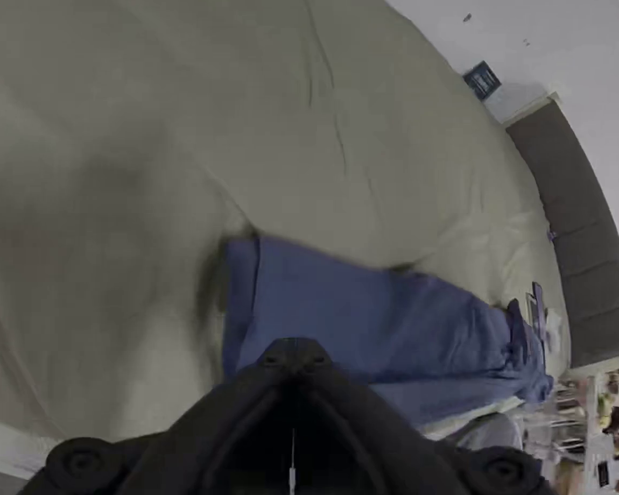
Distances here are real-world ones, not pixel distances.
distance from the point at 427,130 to the point at 60,336 is roughly 19.9 in
Between the point at 397,374 and the point at 54,322, the more distant from the lens is the point at 397,374.
In camera coordinates, the point at 60,336 has a depth of 4.3 in.
The picture puts the point at 43,208 at a depth of 4.5 in.
The point at 427,130 has a depth from the camera of 17.4 in.
The point at 223,172 appears at a camera distance of 7.5 in.
In camera coordinates, the point at 458,69 has a depth of 41.7 in.
